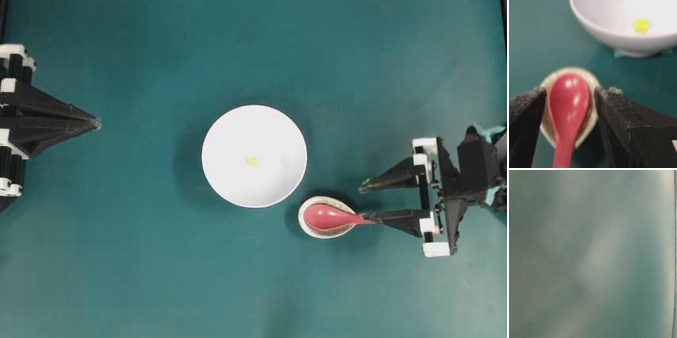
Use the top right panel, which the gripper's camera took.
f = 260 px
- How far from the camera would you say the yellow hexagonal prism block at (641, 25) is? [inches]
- Approximately 12.4 in.
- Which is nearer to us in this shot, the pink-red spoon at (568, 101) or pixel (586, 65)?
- The pink-red spoon at (568, 101) is nearer.
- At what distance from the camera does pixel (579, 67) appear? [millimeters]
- The camera is 309 mm from pixel (579, 67).
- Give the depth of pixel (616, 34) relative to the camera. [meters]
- Close to 0.240 m.
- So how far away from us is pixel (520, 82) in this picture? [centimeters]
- Looks like 30.2 cm.
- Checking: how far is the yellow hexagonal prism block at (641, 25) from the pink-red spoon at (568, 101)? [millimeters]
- I get 135 mm.
